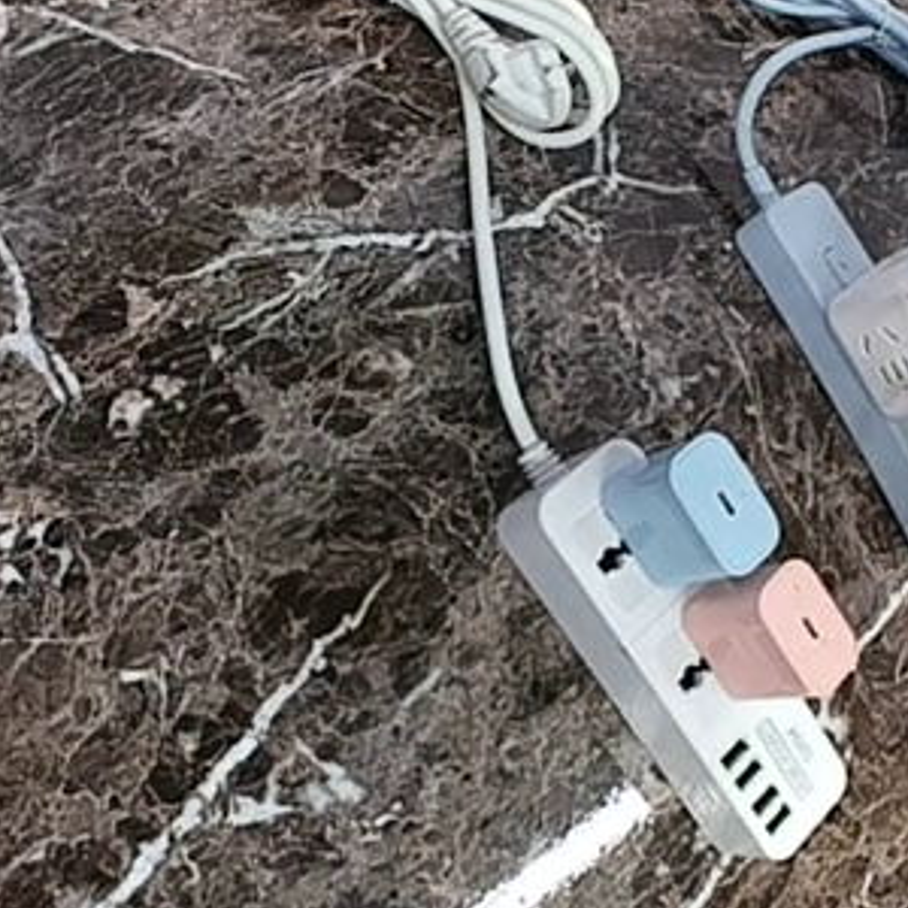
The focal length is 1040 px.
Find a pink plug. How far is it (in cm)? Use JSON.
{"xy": [773, 634], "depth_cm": 30.5}
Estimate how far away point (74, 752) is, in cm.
29.2
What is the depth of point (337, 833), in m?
0.317
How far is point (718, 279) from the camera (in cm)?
41.4
